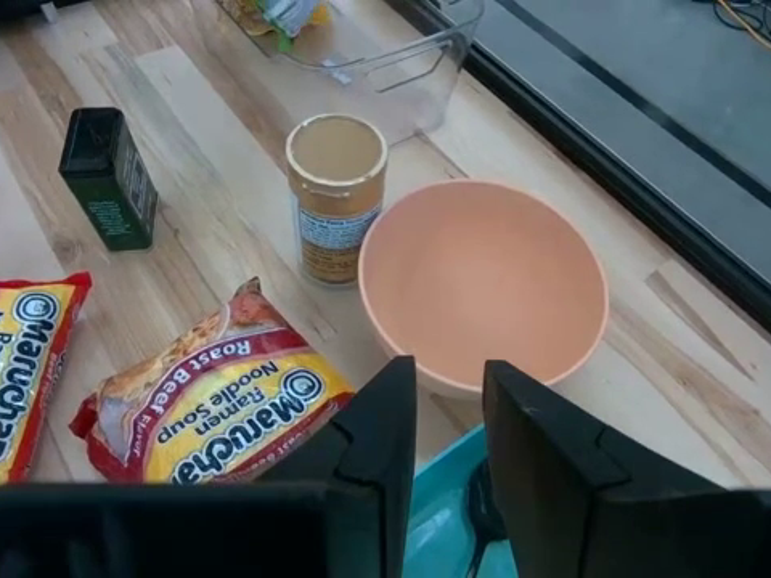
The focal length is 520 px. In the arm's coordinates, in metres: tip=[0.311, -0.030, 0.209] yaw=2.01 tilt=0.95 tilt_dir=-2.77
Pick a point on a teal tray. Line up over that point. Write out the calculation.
Teal tray: pixel (440, 535)
Where the gripper would land: (386, 540)
Error right in the image ≈ 0.029 m
Error up in the image ≈ 0.002 m
Image right, in the arm's axes = (cos(yaw), sin(yaw)) = (cos(2.01), sin(2.01)) = (-0.425, 0.905)
Image up, in the arm's axes = (-sin(yaw), cos(yaw)) = (-0.905, -0.425)
Move = error right × image right + error up × image up = 0.029 × (-0.425, 0.905) + 0.002 × (-0.905, -0.425) = (-0.014, 0.025) m
Target = tip + move = (0.311, -0.030) + (-0.014, 0.025) = (0.297, -0.005) m
Length of the move = √((-0.014)² + 0.025²) = 0.029 m
Lined up already (within 0.02 m)? 0.029 ≥ 0.02, so no
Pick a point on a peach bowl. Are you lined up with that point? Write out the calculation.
Peach bowl: pixel (484, 283)
Where the gripper would land: (386, 540)
Error right in the image ≈ 0.065 m
Error up in the image ≈ 0.165 m
Image right, in the arm's axes = (cos(yaw), sin(yaw)) = (cos(2.01), sin(2.01)) = (-0.425, 0.905)
Image up, in the arm's axes = (-sin(yaw), cos(yaw)) = (-0.905, -0.425)
Move = error right × image right + error up × image up = 0.065 × (-0.425, 0.905) + 0.165 × (-0.905, -0.425) = (-0.177, -0.011) m
Target = tip + move = (0.311, -0.030) + (-0.177, -0.011) = (0.134, -0.041) m
Length of the move = √((-0.177)² + (-0.011)²) = 0.177 m
Lined up (within 0.02 m)? 0.177 ≥ 0.02, so no
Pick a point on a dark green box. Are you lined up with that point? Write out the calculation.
Dark green box: pixel (105, 175)
Where the gripper would land: (386, 540)
Error right in the image ≈ -0.179 m
Error up in the image ≈ 0.184 m
Image right, in the arm's axes = (cos(yaw), sin(yaw)) = (cos(2.01), sin(2.01)) = (-0.425, 0.905)
Image up, in the arm's axes = (-sin(yaw), cos(yaw)) = (-0.905, -0.425)
Move = error right × image right + error up × image up = -0.179 × (-0.425, 0.905) + 0.184 × (-0.905, -0.425) = (-0.090, -0.240) m
Target = tip + move = (0.311, -0.030) + (-0.090, -0.240) = (0.221, -0.270) m
Length of the move = √((-0.090)² + (-0.240)²) = 0.256 m
Lined up (within 0.02 m)? 0.256 ≥ 0.02, so no
